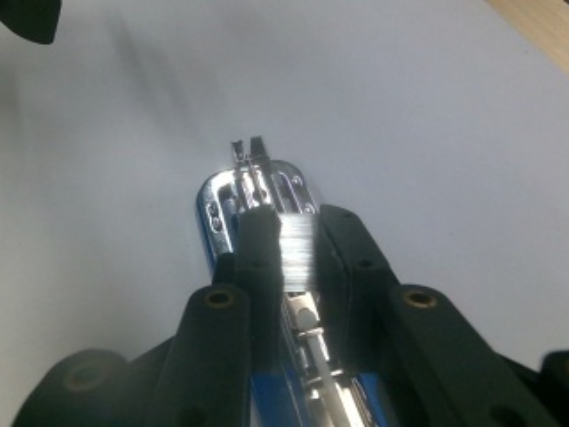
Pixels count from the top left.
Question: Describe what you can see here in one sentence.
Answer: My black gripper is holding a shiny silver strip that looks like staples over an open blue and silver stapler on a pale surface.

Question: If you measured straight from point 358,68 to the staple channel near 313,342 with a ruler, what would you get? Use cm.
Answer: 19.9 centimeters

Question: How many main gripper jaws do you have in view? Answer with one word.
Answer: Two

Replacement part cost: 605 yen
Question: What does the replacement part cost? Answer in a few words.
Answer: 605 yen

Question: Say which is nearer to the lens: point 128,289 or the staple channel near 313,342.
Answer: The staple channel near 313,342

